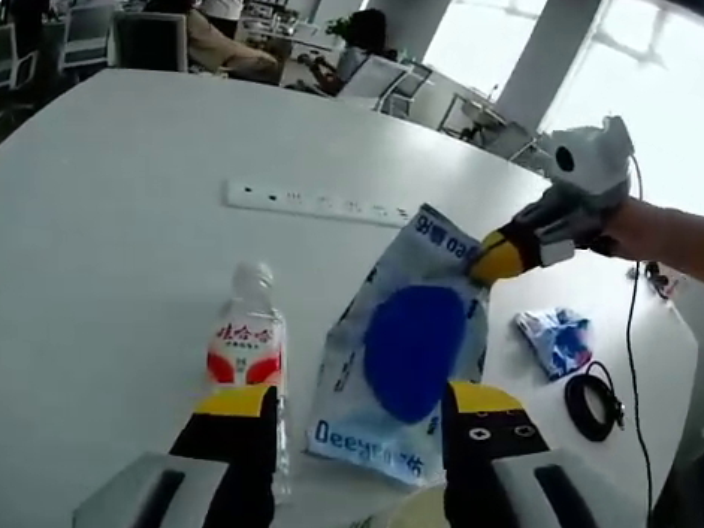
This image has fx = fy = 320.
the long white power strip at (322, 205) depth from viewpoint: 41 cm.
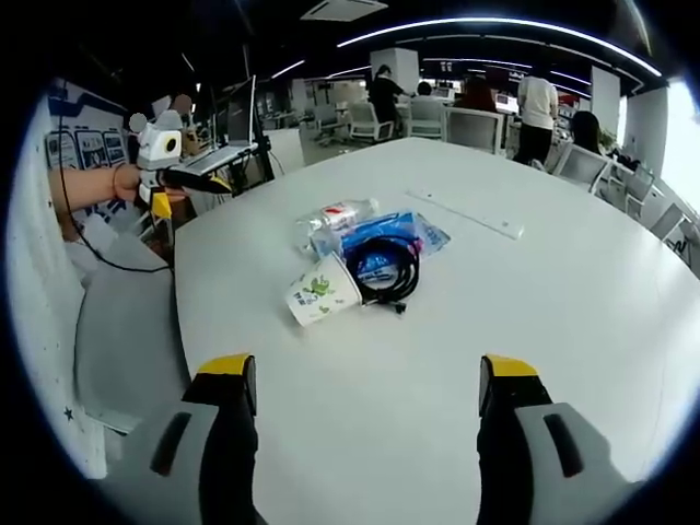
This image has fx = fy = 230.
the long white strip at (464, 214) depth from viewpoint: 46 cm.
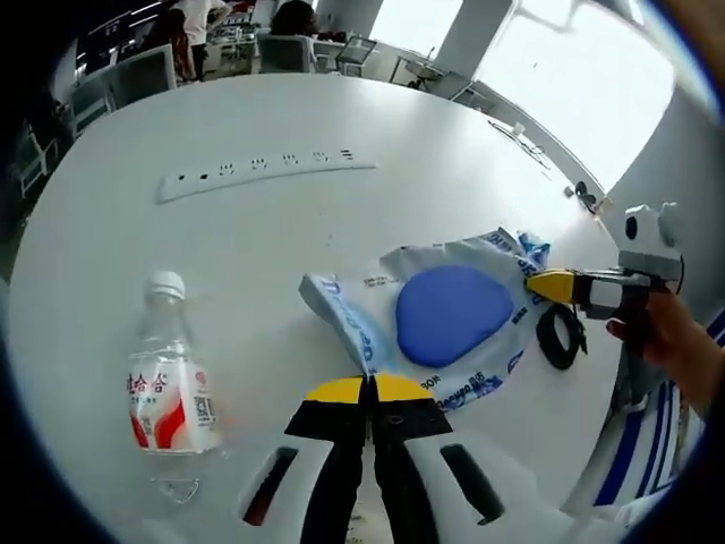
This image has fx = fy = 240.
the round white table at (340, 113) depth from viewpoint: 41 cm.
